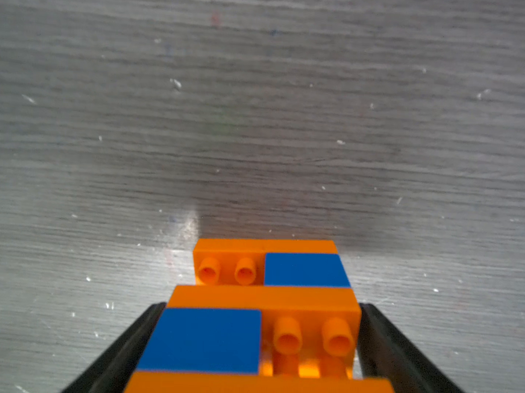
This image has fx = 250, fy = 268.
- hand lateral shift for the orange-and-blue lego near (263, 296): left by 0.3 cm
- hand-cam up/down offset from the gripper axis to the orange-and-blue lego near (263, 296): up by 1.7 cm
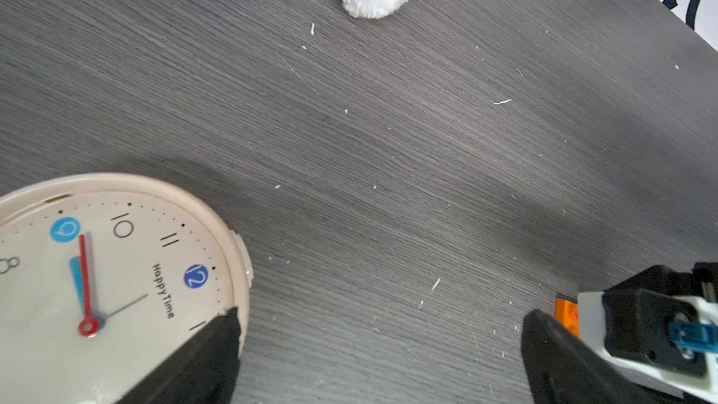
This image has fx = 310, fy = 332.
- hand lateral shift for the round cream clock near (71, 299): left by 13.3 cm
